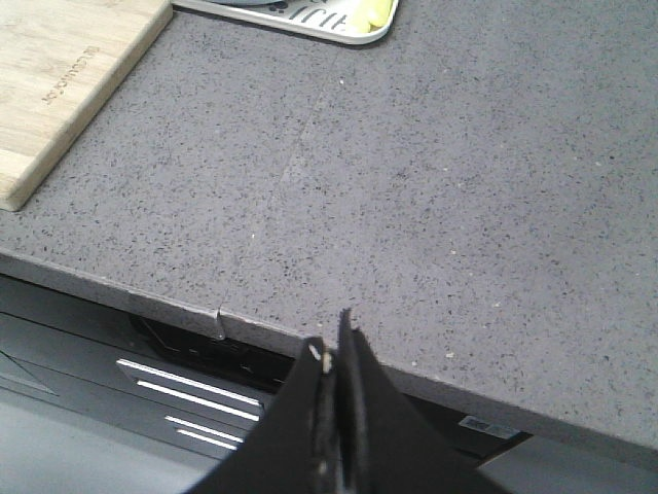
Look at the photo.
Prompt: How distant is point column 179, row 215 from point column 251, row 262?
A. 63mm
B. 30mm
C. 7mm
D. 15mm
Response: A. 63mm

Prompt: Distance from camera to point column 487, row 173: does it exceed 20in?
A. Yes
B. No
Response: B. No

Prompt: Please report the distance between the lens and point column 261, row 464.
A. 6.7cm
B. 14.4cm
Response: A. 6.7cm

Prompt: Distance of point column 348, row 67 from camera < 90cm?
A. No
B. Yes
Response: B. Yes

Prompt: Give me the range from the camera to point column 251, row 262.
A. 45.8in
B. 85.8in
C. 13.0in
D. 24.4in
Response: C. 13.0in

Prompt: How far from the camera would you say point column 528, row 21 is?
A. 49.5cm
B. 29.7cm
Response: A. 49.5cm

